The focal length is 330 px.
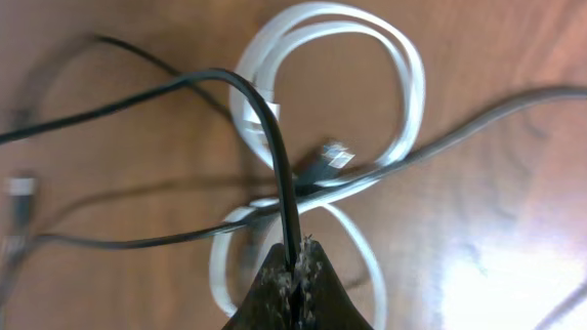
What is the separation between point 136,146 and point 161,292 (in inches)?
3.95

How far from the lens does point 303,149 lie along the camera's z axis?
0.209m

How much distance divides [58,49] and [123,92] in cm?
5.8

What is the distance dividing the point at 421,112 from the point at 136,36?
191mm

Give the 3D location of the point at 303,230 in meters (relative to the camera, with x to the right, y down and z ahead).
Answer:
(0.006, 0.041, 0.211)

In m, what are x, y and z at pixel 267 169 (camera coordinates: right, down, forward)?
(-0.016, 0.003, 0.212)

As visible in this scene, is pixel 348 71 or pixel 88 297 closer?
pixel 348 71

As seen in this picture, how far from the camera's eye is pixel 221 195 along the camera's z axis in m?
0.216

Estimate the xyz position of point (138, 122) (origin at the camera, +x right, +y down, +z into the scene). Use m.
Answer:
(-0.104, -0.029, 0.221)

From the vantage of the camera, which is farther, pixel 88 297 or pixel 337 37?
pixel 88 297

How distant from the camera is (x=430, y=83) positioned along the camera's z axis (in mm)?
199

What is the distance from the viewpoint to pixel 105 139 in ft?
0.737

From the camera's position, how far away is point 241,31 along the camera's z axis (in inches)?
8.28

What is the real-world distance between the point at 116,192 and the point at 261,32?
14.5 centimetres

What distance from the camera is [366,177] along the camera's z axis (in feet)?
0.673

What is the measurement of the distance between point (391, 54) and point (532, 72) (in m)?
0.080

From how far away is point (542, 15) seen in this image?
0.622ft

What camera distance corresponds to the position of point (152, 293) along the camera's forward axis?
0.738ft

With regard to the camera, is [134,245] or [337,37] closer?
[337,37]

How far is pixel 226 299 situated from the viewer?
0.219 metres

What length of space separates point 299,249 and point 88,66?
0.711ft
